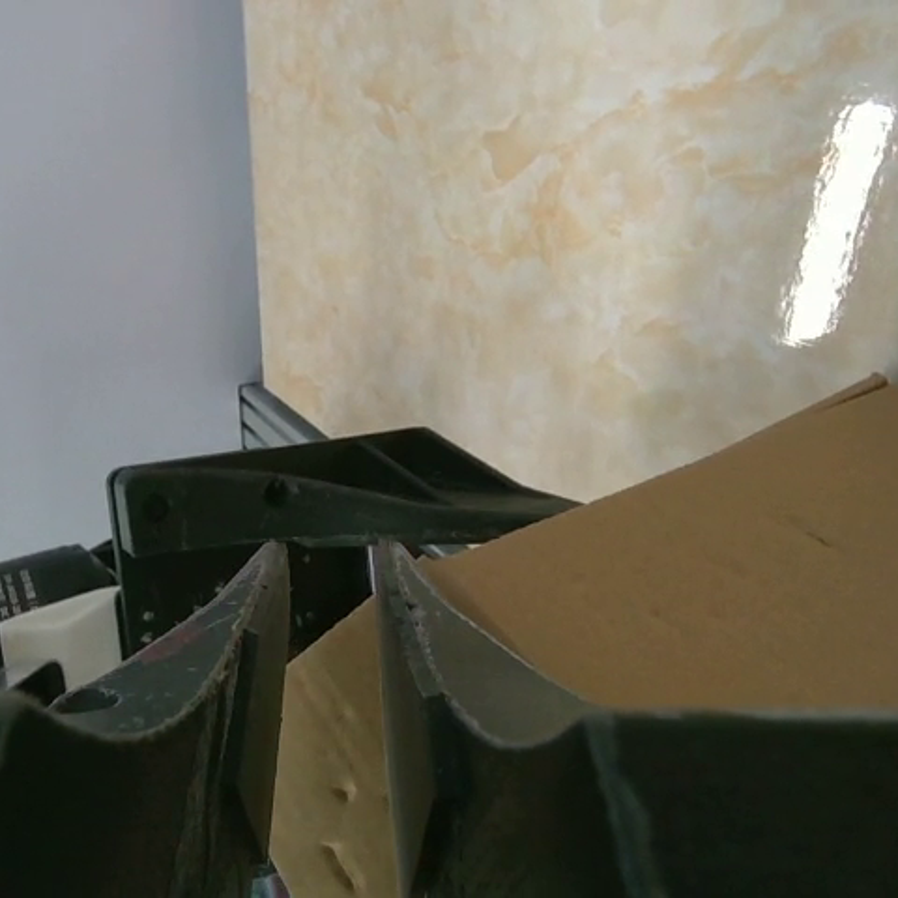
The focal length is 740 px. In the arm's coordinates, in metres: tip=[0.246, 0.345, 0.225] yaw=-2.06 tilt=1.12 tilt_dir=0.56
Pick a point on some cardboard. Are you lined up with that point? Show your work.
Cardboard: at (769, 575)
Going straight down, the gripper lands at: (825, 415)
Gap right in the image: about 0.044 m (measured parallel to the ground, though from here the point appears left of the landing spot)
Gap up in the image: about -0.005 m
Image right, in the arm's axes = (cos(yaw), sin(yaw)) = (cos(-2.06), sin(-2.06)) = (-0.470, -0.883)
Image up, in the arm's axes = (-sin(yaw), cos(yaw)) = (0.883, -0.470)
Move = gap right * image right + gap up * image up = 0.044 * (-0.470, -0.883) + (-0.005) * (0.883, -0.470) = (-0.025, -0.037) m
Goal = tip + move = (0.246, 0.345) + (-0.025, -0.037) = (0.221, 0.308) m
Length of the move = sqrt((-0.025)^2 + (-0.037)^2) = 0.045 m
Lined up (within 0.02 m)? 0.045 >= 0.02, so no
